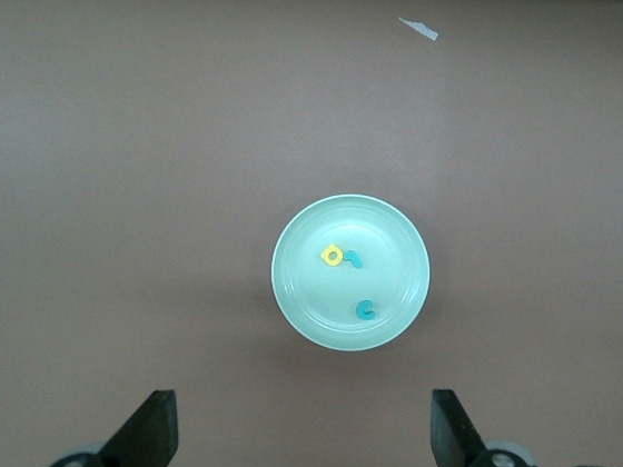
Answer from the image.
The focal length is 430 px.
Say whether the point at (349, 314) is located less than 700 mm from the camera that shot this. yes
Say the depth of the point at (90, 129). About 22.7 in from the camera.
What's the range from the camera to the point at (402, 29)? Its depth is about 21.2 in.
